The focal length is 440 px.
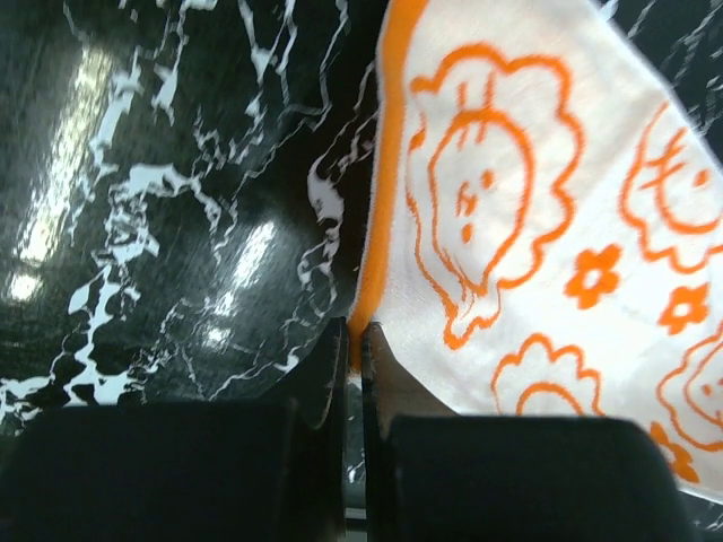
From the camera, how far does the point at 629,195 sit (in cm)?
29.0

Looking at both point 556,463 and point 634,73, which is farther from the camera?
point 634,73

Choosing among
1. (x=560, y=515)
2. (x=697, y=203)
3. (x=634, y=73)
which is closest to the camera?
(x=560, y=515)

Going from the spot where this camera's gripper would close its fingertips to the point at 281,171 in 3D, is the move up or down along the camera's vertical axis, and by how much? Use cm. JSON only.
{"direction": "up", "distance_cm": 7.0}

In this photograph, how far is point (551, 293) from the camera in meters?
0.300

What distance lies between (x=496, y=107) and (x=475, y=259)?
8.7 cm

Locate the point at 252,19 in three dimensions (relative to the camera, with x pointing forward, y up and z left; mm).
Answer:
(186, 109, 47)

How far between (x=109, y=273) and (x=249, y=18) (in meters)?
0.132

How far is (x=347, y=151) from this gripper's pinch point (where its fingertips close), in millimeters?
109

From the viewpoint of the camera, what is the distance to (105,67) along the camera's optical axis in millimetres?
176

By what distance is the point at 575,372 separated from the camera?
33.8 centimetres

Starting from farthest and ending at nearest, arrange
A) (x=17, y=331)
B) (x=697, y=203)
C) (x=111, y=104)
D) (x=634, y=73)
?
(x=697, y=203)
(x=634, y=73)
(x=17, y=331)
(x=111, y=104)

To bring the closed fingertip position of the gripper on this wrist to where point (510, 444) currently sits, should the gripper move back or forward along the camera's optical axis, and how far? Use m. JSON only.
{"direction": "back", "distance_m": 0.114}

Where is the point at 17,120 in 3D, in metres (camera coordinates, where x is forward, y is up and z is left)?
(0.173, 0.062, 0.137)

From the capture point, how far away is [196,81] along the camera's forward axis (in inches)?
7.40

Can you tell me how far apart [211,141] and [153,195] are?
37mm

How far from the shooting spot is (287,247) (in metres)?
0.231

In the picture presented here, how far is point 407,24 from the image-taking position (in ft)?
0.679

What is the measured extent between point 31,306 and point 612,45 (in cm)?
33.0

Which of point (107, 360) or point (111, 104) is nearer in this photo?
point (111, 104)

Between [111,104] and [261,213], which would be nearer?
[111,104]

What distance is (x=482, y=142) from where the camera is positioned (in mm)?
242

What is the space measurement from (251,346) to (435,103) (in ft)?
0.537

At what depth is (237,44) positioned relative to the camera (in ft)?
0.616

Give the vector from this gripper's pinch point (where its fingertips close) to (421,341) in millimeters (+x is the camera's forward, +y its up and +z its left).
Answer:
(121, -21, -38)

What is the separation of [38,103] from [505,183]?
22.8cm

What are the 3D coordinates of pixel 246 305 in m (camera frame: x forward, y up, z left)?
(0.236, -0.016, 0.062)
